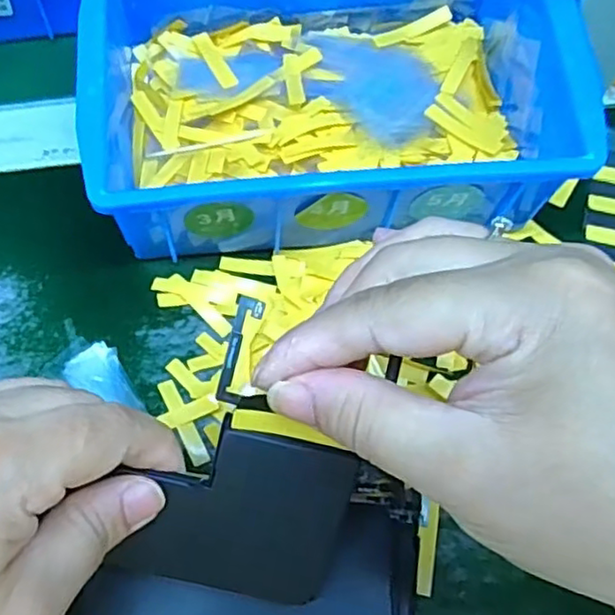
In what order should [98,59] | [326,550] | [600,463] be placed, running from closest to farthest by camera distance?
[600,463] < [326,550] < [98,59]

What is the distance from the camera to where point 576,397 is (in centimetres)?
13.9

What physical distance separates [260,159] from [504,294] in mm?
176

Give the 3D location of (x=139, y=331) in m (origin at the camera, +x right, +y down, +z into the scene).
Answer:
(-0.077, 0.011, 0.286)

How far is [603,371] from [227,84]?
0.762 feet

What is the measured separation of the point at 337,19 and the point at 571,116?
132mm

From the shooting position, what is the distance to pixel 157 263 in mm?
299

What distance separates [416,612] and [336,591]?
0.042 metres

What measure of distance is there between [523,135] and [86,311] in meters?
0.214

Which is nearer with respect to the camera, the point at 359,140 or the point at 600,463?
the point at 600,463

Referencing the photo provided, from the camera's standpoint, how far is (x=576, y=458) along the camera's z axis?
13.8 centimetres

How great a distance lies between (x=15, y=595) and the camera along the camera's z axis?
0.144 m

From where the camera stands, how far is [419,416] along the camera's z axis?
153 mm

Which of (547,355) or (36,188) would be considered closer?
(547,355)

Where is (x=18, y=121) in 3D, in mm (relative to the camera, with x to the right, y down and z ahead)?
(-151, -97, 327)

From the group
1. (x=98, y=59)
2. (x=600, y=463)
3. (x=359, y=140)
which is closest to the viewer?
(x=600, y=463)

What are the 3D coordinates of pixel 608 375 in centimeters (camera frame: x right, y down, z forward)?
(5.9, 1.4, 13.9)

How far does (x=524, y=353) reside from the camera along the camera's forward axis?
0.471ft

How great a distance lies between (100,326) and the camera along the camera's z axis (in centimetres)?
28.6

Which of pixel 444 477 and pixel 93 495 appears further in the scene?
pixel 93 495

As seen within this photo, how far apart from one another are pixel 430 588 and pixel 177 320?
0.152 metres

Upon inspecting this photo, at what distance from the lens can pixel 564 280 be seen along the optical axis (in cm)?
14.5

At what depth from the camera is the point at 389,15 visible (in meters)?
0.341
